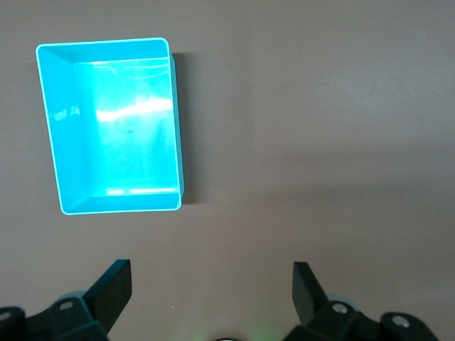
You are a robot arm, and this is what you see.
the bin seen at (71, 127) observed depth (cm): 59.2
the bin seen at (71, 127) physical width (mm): 254
